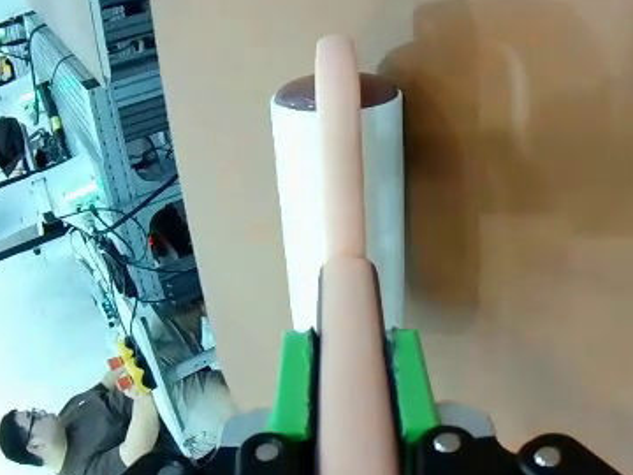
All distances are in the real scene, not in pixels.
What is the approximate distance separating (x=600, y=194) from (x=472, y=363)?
0.333ft

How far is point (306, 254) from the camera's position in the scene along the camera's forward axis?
0.680 feet

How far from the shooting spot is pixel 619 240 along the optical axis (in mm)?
158

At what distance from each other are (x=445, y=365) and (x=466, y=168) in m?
0.09

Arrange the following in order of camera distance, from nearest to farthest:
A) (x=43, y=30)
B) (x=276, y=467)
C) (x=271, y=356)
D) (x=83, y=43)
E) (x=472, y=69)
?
(x=276, y=467)
(x=472, y=69)
(x=271, y=356)
(x=83, y=43)
(x=43, y=30)

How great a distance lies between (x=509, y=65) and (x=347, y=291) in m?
0.08

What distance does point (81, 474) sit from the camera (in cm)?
220.3

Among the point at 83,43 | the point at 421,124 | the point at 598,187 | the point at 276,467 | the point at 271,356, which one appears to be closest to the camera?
the point at 276,467

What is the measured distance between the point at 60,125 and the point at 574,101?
194.9 centimetres

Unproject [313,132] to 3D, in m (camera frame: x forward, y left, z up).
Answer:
(0.182, 0.001, 0.030)

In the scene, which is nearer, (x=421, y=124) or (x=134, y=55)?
(x=421, y=124)

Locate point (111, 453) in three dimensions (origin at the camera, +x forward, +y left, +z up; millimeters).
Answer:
(2231, 780, -810)

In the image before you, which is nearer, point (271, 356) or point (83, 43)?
point (271, 356)

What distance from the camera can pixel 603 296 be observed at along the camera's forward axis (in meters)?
0.17

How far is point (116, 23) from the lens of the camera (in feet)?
5.12

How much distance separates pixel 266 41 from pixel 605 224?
18.2cm

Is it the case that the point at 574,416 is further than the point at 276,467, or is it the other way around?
the point at 574,416

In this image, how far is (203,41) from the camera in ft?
1.14

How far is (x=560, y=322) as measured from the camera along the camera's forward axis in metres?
0.19

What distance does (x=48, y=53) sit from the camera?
67.47 inches

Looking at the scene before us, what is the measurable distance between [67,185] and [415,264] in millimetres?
1348

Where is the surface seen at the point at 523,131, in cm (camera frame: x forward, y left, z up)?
(17.5, -5.9, 3.1)

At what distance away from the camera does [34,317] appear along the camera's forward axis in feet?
11.20
